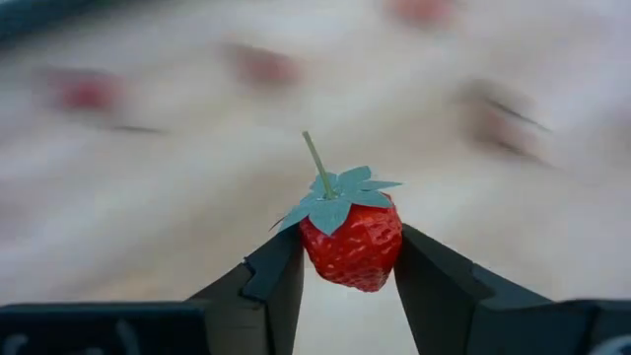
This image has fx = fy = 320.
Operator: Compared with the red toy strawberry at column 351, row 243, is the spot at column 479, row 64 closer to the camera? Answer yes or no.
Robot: no
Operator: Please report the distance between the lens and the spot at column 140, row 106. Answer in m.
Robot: about 0.190 m
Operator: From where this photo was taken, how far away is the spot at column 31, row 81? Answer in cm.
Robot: about 18.1 cm
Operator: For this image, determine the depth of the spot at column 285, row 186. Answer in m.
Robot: about 0.200 m
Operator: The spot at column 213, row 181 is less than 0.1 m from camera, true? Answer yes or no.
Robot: no
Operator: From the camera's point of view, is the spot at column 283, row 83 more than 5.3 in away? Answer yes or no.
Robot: yes
